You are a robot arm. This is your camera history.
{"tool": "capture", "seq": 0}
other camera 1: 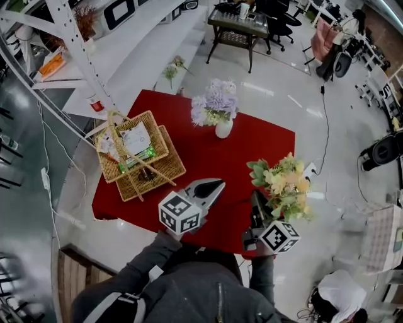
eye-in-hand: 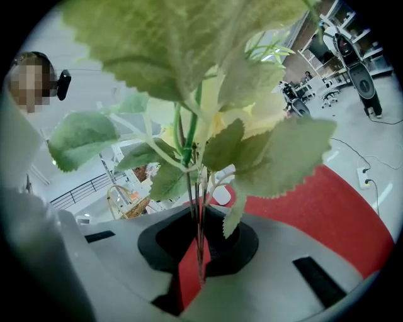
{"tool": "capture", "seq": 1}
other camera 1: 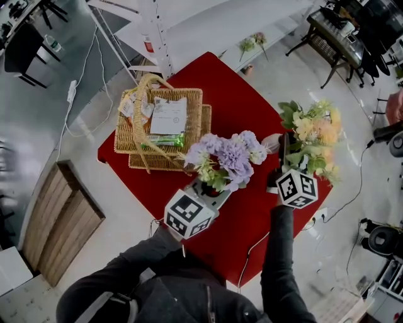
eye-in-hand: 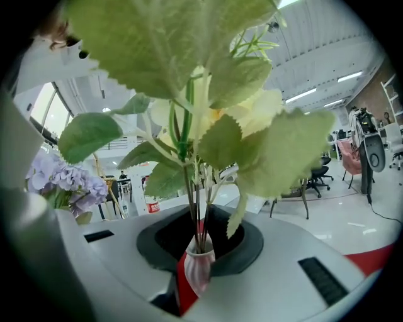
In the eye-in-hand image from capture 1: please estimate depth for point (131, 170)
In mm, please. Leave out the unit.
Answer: 412
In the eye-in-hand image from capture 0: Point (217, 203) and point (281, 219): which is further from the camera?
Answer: point (217, 203)
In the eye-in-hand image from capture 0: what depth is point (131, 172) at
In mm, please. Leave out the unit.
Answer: 577
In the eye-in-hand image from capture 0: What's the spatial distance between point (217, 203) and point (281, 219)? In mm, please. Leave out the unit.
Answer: 278
